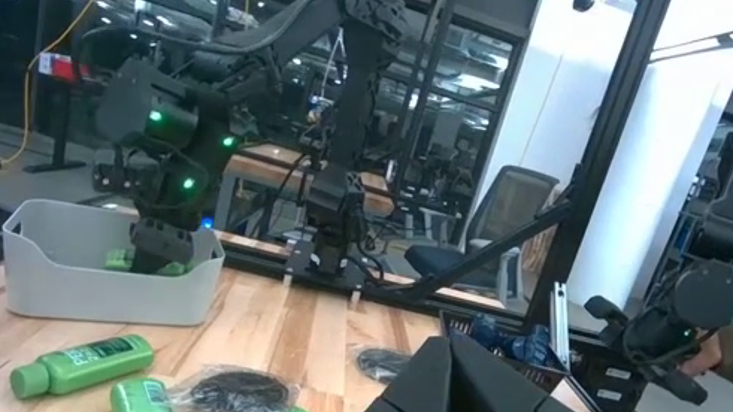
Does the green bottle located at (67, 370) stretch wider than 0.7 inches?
yes
